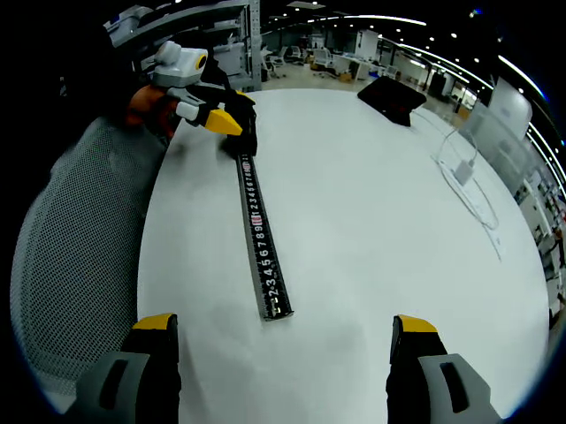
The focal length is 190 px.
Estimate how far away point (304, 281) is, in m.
0.173
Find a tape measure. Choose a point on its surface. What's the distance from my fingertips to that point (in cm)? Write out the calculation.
Where the fingertips would meet: at (289, 310), depth ≈ 12.5 cm
Tape measure: at (276, 305), depth ≈ 14.6 cm
Forward = object depth - fingertip depth = 14.6 - 12.5 = 2.1 cm
Right of the fingertips ≈ -1.0 cm
Down from the fingertips ≈ 0.5 cm
Total distance = √(forward² + right² + down²) = √(2.1² + (-1.0)² + 0.5²) = 2.4 cm
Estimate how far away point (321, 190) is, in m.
0.238
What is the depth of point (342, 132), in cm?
33.0
